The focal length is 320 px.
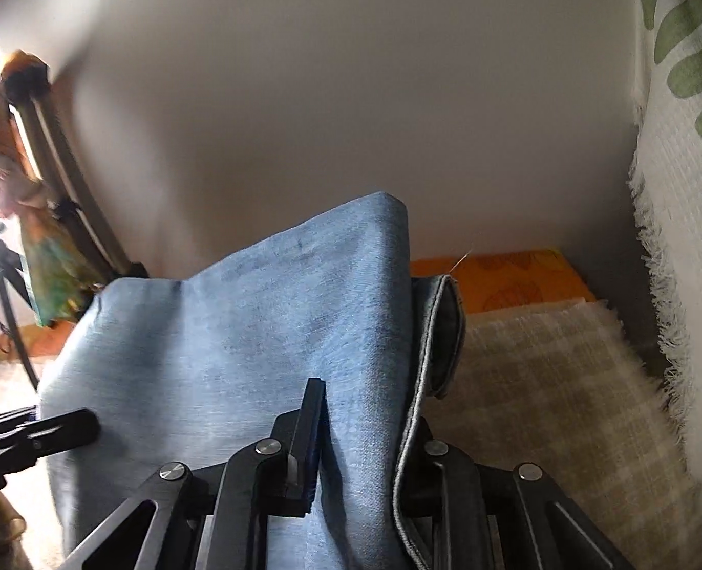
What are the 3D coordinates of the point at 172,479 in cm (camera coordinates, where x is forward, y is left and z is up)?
(5.7, 4.3, -4.7)

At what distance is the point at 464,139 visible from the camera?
0.727ft

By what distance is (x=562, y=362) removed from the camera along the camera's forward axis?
0.20 meters

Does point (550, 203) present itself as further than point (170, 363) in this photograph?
Yes

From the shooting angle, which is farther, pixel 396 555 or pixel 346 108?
pixel 346 108

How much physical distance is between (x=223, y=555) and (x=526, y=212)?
0.33 meters

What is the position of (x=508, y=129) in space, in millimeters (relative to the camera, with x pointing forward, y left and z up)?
(214, -129, 129)

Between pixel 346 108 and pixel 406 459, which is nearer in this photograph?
pixel 406 459

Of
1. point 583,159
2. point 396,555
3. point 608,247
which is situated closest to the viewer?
point 396,555

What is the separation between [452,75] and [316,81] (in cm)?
9.7

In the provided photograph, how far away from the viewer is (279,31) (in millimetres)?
156

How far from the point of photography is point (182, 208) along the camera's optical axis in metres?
0.24

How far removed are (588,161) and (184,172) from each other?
0.37m

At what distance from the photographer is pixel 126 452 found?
0.13 m

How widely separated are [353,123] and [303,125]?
0.04 m

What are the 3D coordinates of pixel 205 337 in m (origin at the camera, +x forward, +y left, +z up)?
(0.173, 0.087, -0.031)

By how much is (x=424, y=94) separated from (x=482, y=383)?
212 mm

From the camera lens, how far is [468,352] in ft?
0.73

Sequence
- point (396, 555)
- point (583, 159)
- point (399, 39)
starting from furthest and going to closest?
point (583, 159) > point (399, 39) > point (396, 555)

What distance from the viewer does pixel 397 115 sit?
0.682 ft

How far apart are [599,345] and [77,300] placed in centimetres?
45.7

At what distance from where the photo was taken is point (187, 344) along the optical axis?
0.572 feet

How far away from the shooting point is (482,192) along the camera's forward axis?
25.6 centimetres
